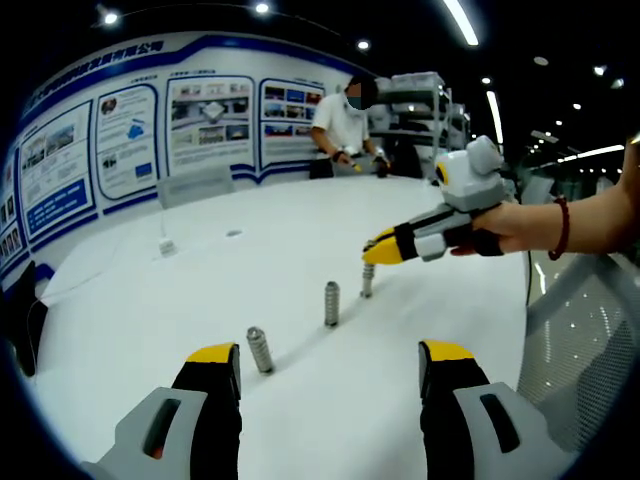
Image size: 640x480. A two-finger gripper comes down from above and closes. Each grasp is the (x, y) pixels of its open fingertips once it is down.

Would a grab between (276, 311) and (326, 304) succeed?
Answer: No

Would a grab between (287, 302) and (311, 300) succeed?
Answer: No

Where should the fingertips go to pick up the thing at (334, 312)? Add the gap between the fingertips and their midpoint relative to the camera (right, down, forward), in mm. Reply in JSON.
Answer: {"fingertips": [[314, 310], [347, 302]], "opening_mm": 39, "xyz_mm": [7, 67, 227]}

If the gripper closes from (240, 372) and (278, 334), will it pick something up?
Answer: Yes

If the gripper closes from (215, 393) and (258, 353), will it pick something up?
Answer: No

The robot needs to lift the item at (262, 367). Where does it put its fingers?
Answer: [[242, 359], [281, 348]]

